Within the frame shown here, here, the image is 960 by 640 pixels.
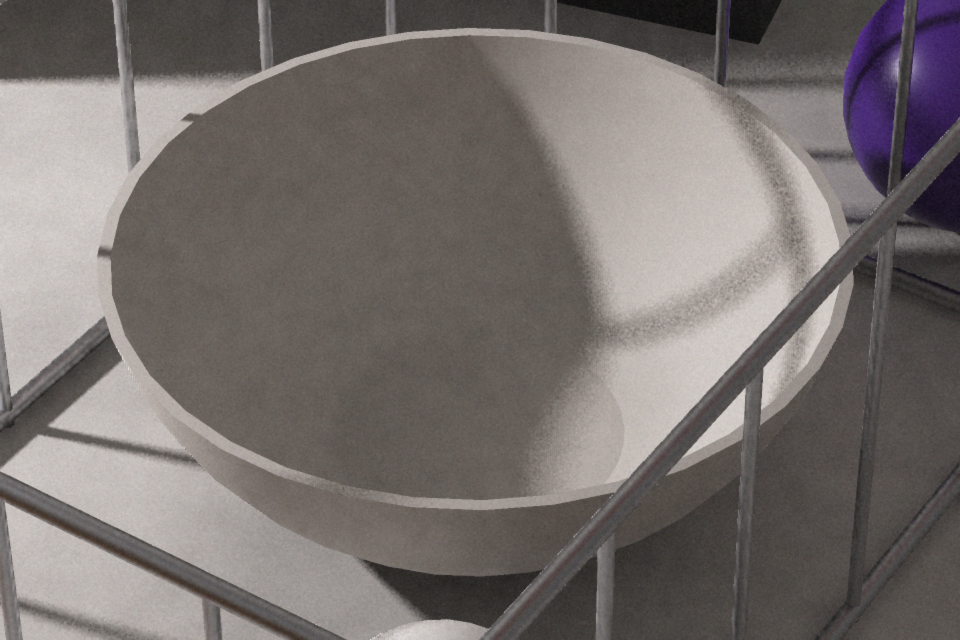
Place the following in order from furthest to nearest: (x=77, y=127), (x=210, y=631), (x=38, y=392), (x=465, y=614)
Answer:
(x=77, y=127)
(x=38, y=392)
(x=465, y=614)
(x=210, y=631)

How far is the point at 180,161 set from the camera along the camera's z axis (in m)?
0.805

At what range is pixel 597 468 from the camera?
79.6 cm

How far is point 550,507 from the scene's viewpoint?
70.8 centimetres

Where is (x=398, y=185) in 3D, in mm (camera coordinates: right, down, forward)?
(-20, -33, 840)

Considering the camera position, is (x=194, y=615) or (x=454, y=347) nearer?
(x=194, y=615)

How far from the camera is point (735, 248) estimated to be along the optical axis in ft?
2.670

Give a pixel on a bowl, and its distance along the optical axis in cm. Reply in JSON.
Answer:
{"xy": [465, 288], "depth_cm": 84.0}

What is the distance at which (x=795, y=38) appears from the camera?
3.059 ft

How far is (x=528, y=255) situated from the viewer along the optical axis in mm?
841

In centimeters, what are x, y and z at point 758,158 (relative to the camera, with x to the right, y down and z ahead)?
(6.6, -3.8, 80.8)

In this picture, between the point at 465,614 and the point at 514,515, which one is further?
the point at 465,614

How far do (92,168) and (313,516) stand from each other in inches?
7.73

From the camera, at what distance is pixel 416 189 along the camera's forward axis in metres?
0.842

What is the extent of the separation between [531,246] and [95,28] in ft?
0.539

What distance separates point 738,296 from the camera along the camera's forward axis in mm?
810

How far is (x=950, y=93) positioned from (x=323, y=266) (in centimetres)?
15.7

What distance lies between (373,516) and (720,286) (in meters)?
0.138
